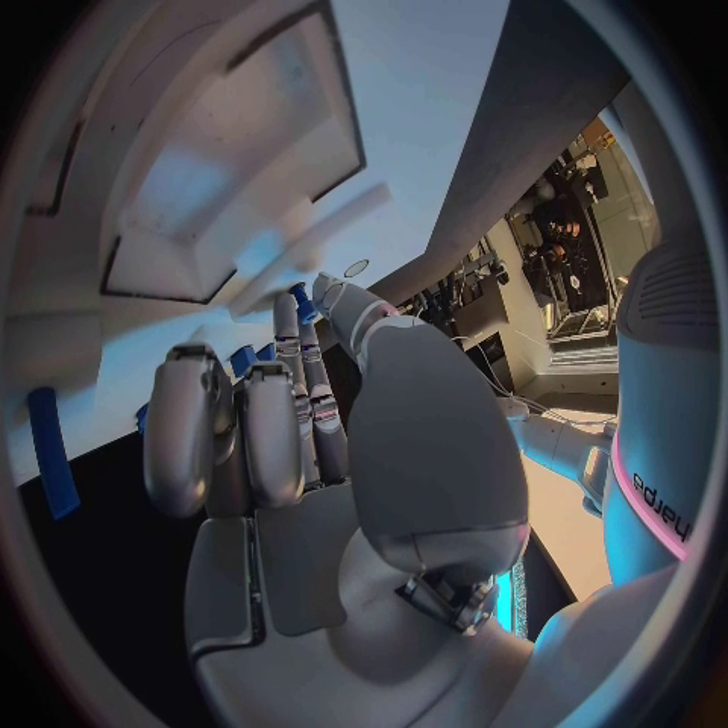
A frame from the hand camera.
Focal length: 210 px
Prompt: Find the depth of pixel <398, 194>.
[a] 4.2 centimetres
[b] 10.1 centimetres
[c] 15.7 centimetres
[d] 6.5 centimetres
Response: b

Prompt: Say the depth of pixel <484, 273>.
[a] 69.5 centimetres
[b] 140.7 centimetres
Response: b

Prompt: How much extra distance from the camera does pixel <285, 284> have compared with pixel <200, 294>?
[a] 6.2 centimetres
[b] 3.5 centimetres
[c] 2.0 centimetres
Response: a

Prompt: How far into the scene is pixel <487, 332>, counting from the camera?
[a] 92.7 centimetres
[b] 140.9 centimetres
Response: b

Prompt: Between pixel <264, 263> and pixel <495, 261>, what's the distance?
[a] 159.8 centimetres
[b] 242.3 centimetres
Response: a

Prompt: So which is further, pixel <264, 263> or pixel <495, 261>?
[a] pixel <264, 263>
[b] pixel <495, 261>
Response: b

